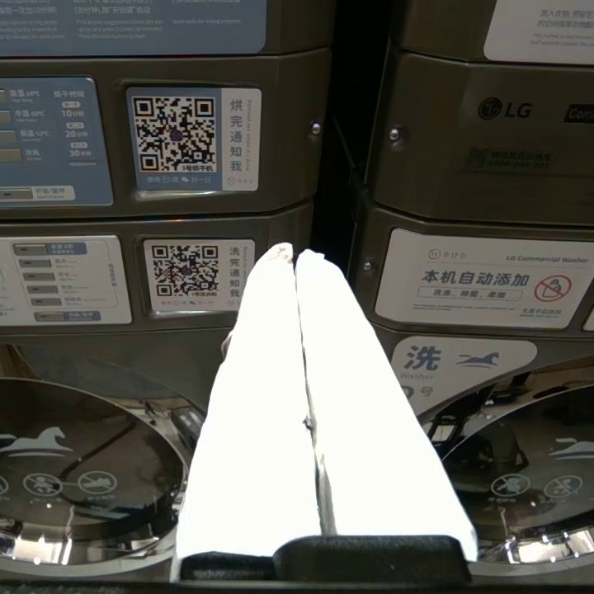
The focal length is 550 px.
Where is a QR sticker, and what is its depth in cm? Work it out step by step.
Location: (176, 147)
Opposite edges: (135, 134), (216, 134)
Apparent size = 216 - 135 = 81 px
True size: about 6.1 cm
Distance = focal length * true size / apparent size = 550 * 6.1 / 81 = 41.4 cm
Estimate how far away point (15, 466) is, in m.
0.728
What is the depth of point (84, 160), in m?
0.421
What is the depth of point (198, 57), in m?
0.380
